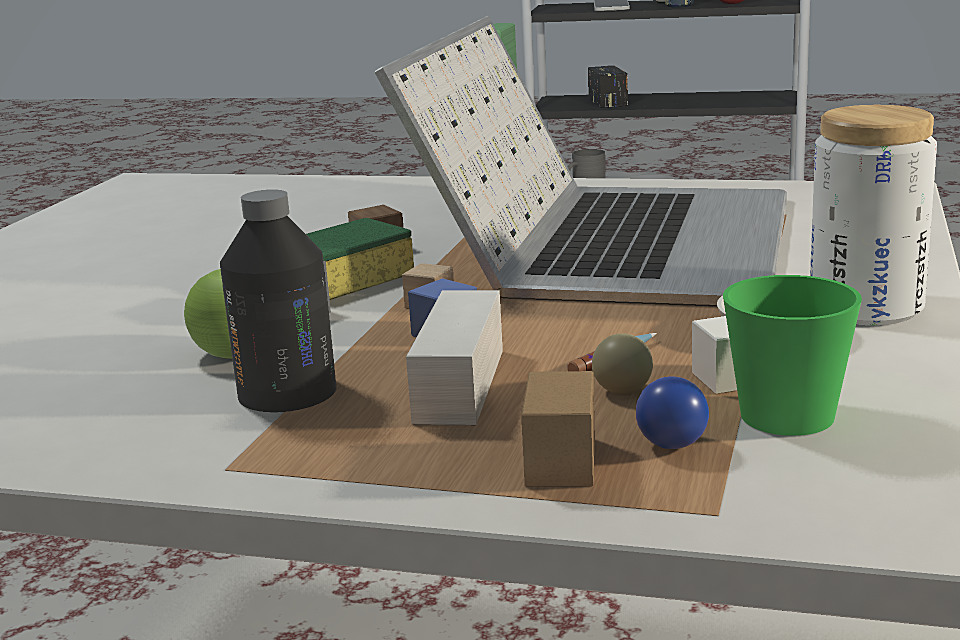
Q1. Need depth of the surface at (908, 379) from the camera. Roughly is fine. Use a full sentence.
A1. Seen from the camera, the surface at (908, 379) lies at a depth of 0.81 m.

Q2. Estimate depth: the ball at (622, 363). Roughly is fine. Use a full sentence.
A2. From the lens, the ball at (622, 363) is about 0.79 m away.

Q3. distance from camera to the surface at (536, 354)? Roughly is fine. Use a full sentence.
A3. The camera is separated from the surface at (536, 354) by 0.88 m.

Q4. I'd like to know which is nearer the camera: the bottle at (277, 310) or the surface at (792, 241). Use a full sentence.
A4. Comparing the bottle at (277, 310) with the surface at (792, 241), the nearer to the camera is the bottle at (277, 310).

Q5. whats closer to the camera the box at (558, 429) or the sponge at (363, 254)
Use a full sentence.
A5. Of the sponge at (363, 254) and the box at (558, 429), the one nearer the lens is the box.

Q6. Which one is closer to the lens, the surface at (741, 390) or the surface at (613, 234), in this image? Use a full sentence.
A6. Looking at the surface at (741, 390) and the surface at (613, 234), what sits nearer the lens is the surface at (741, 390).

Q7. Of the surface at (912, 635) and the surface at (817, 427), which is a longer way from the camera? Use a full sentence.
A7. Of the two, the surface at (912, 635) and the surface at (817, 427), the farther is the surface at (912, 635).

